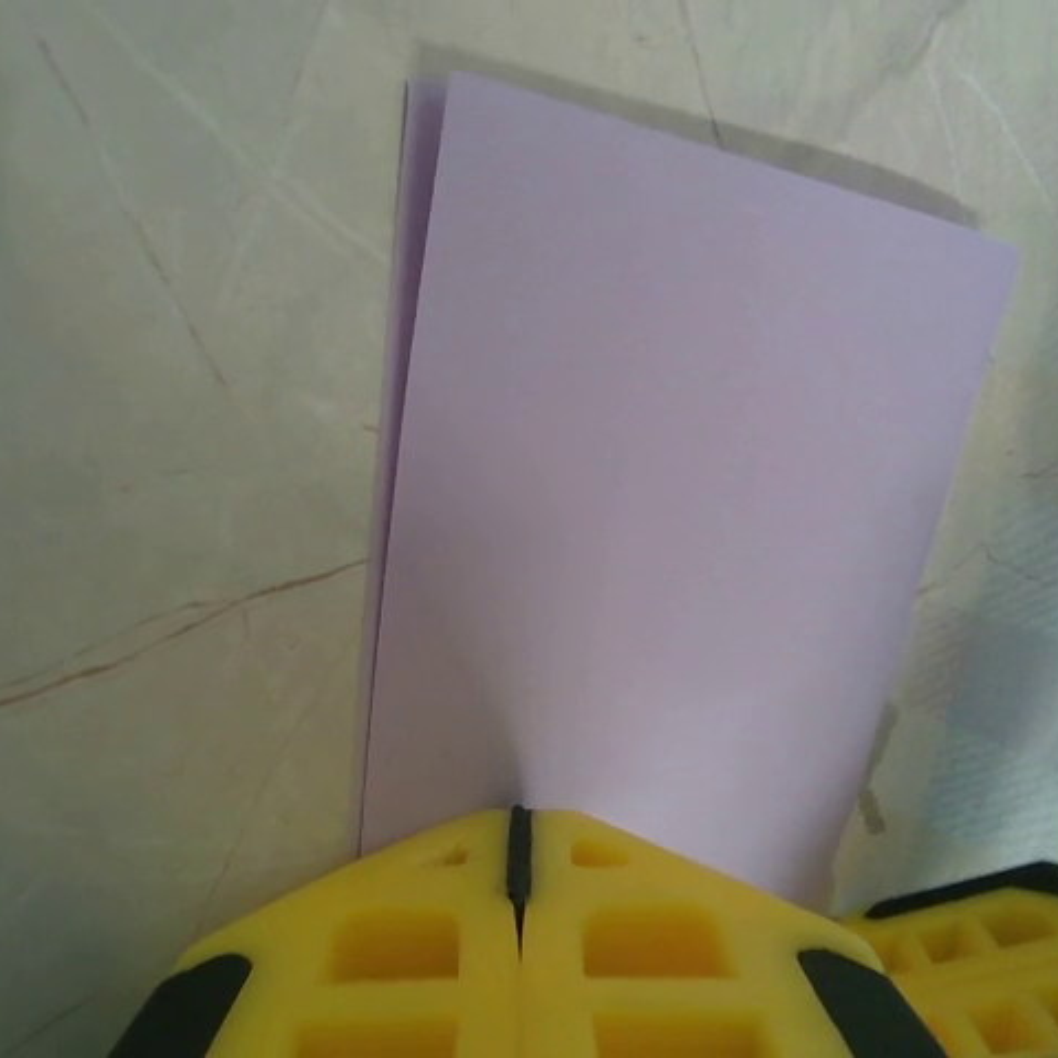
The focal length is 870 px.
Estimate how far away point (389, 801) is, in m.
0.073
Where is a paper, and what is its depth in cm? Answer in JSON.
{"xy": [695, 362], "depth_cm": 8.0}
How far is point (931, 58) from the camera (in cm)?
9.2
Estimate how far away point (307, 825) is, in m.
0.068
